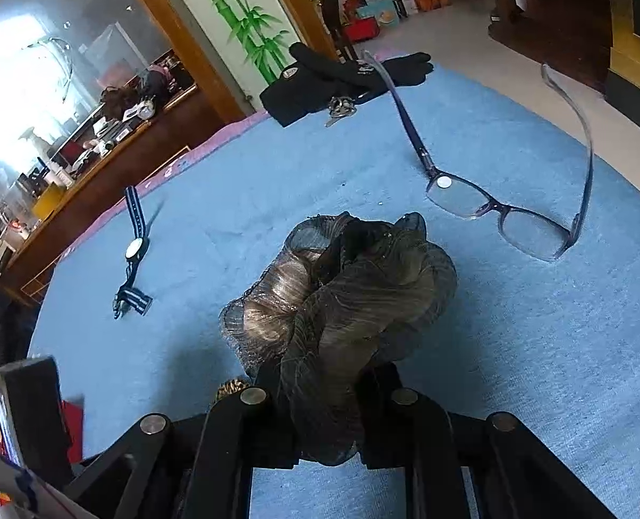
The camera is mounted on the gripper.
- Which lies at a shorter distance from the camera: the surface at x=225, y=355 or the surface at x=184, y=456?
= surface at x=184, y=456
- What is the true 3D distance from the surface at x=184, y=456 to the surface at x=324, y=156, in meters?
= 0.344
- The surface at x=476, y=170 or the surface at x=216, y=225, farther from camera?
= surface at x=216, y=225
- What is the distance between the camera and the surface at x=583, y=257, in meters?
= 0.167
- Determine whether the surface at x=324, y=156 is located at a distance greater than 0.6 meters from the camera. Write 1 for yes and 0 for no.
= 0
